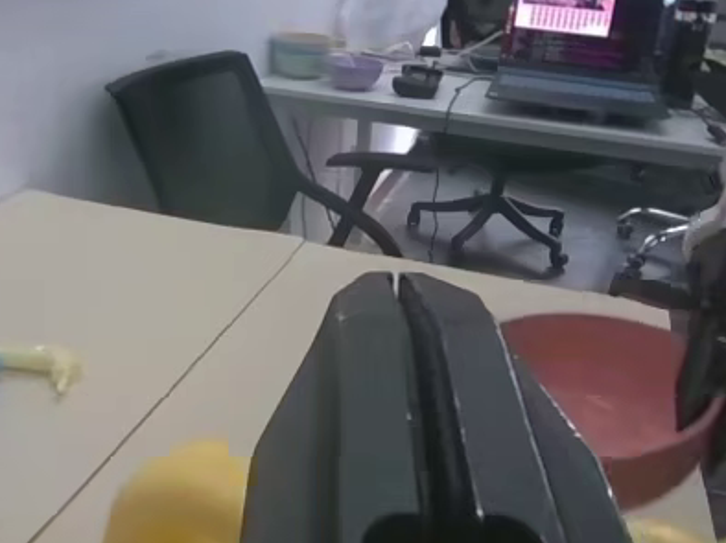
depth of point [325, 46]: 1.46 m
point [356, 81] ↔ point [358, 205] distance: 0.26 m
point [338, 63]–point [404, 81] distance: 0.14 m
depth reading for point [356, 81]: 1.42 m
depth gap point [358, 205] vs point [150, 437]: 0.86 m
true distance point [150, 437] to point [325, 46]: 1.12 m
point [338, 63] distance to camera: 1.42 m
